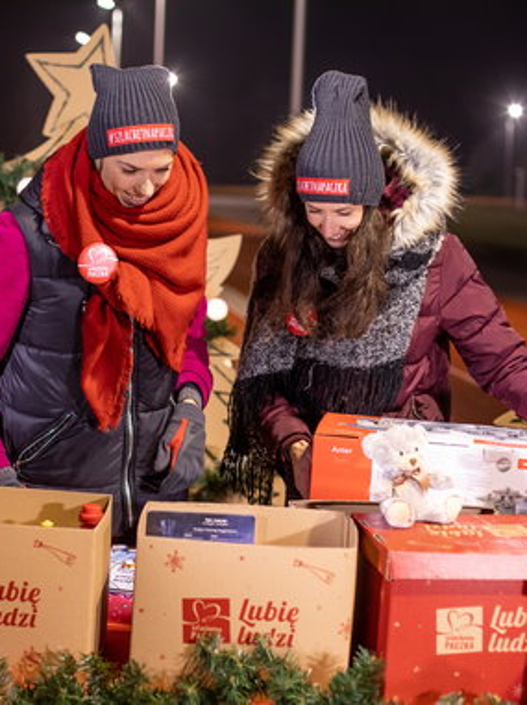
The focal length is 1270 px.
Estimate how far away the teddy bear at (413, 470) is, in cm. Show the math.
Endpoints: (398, 422), (439, 524)
Actual size ≈ 18.3 cm
Size in the image = sqrt((439 - 398)^2 + (524 - 422)^2) = 110 px
Distance = focal length * actual size / size in the image = 1270 * 18.3 / 110 = 211.3 cm
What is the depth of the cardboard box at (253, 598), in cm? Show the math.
Endpoints: (133, 591), (356, 591)
Actual size ≈ 34.3 cm
Size in the image = 356 - 133 = 223 px
Distance = focal length * actual size / size in the image = 1270 * 34.3 / 223 = 195.3 cm
